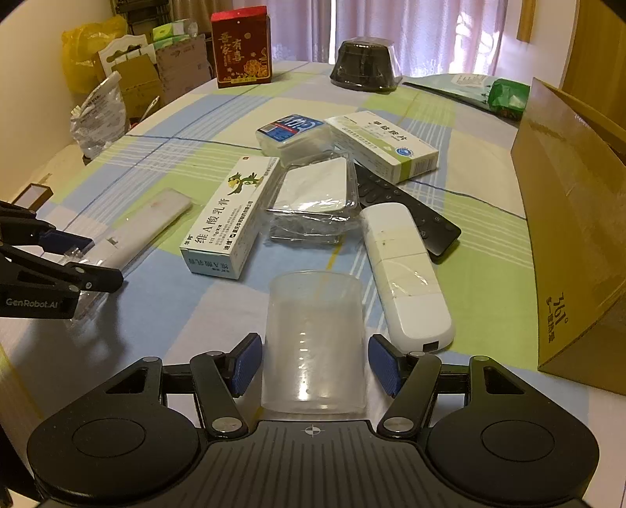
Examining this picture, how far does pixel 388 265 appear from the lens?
0.179 metres

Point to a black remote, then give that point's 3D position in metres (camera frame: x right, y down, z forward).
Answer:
(436, 229), at (0.095, -0.032, 0.210)

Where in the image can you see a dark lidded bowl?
[365, 65]

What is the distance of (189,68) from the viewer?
0.988 metres

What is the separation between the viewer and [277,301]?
0.139m

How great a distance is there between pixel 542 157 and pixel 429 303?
215 millimetres

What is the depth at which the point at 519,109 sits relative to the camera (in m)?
0.373

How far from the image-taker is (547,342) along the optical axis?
0.146 metres

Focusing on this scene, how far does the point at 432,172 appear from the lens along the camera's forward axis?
0.924 ft

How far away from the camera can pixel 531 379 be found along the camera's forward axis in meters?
0.143

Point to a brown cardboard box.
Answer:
(567,219)

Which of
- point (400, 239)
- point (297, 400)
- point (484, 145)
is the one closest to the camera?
point (297, 400)

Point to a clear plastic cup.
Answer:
(315, 340)

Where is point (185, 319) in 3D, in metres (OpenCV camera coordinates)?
(-0.082, 0.032, 0.176)

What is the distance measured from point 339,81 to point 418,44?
103.5 cm

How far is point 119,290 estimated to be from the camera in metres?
0.190

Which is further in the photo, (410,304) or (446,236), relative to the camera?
(446,236)

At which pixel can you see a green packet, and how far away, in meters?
[485, 96], 0.408 meters

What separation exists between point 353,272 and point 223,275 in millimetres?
88

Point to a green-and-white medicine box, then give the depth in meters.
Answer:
(385,145), 0.271 meters

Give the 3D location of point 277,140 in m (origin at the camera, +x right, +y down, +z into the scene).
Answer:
(-0.032, -0.118, 0.246)

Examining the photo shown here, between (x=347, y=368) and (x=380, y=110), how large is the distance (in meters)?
0.399

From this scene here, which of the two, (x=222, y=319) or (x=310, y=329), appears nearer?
(x=310, y=329)
